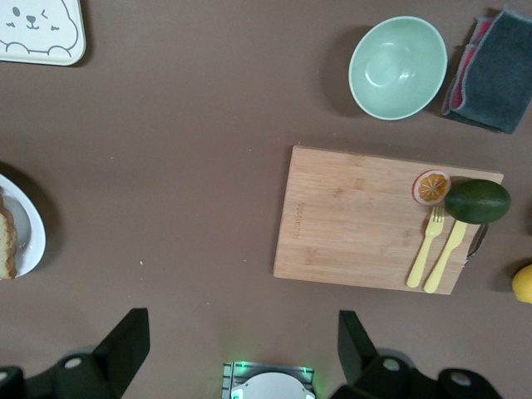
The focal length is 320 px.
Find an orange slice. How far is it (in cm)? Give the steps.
Pixel: (431, 187)
Opposite edges: (413, 187), (450, 187)
Apparent span = 450 - 413 = 37 px
Real span ≈ 5.6 cm
Depth = focal length × real span / apparent span = 320 × 5.6 / 37 = 48.4 cm
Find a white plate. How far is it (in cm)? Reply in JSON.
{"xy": [28, 222], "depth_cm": 53.4}
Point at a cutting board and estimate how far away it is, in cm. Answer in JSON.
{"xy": [353, 224], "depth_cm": 52.8}
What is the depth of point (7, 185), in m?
0.498
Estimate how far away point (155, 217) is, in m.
0.547
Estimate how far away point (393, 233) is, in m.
0.533
